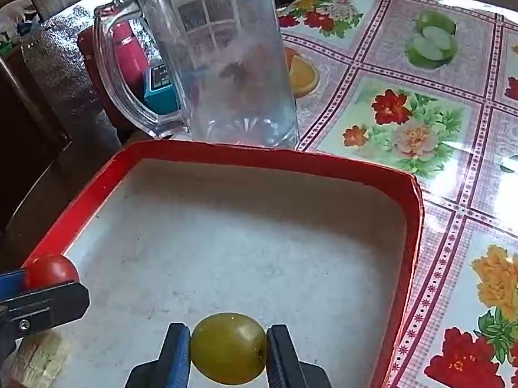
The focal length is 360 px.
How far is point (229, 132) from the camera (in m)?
0.240
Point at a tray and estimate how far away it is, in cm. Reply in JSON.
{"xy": [184, 230], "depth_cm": 22.6}
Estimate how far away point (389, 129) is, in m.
0.244
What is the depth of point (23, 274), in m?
0.169
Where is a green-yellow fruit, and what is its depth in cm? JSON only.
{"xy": [227, 344], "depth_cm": 11.5}
